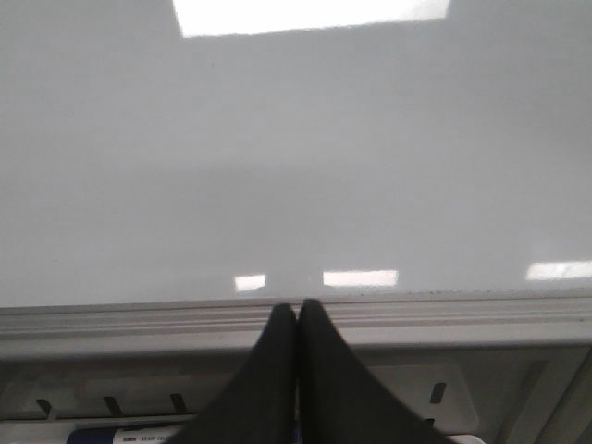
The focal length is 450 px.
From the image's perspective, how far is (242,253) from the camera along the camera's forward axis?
0.625ft

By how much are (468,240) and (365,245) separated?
4.3 centimetres

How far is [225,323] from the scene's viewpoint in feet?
0.594

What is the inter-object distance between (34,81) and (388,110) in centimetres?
15.0

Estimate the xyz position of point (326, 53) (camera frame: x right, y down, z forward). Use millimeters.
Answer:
(12, -70, 199)

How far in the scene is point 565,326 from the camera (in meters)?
0.171

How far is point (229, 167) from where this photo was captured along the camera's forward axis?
0.193 meters

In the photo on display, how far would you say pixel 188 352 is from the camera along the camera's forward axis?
177 millimetres

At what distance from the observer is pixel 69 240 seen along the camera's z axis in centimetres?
18.7

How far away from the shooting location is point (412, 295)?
18.2cm

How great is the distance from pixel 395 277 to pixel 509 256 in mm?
48

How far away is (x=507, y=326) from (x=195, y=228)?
0.422 ft

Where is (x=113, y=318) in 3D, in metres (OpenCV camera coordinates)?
(-0.073, 0.042, 0.179)

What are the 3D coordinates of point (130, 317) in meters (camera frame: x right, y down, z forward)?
(-0.067, 0.042, 0.180)

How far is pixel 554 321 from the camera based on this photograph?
173 millimetres

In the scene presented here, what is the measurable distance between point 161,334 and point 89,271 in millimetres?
40

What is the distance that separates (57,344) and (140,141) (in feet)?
0.280

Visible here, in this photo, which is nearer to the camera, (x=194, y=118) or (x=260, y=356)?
(x=260, y=356)

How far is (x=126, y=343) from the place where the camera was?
0.570ft

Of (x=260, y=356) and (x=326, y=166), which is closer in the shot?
(x=260, y=356)
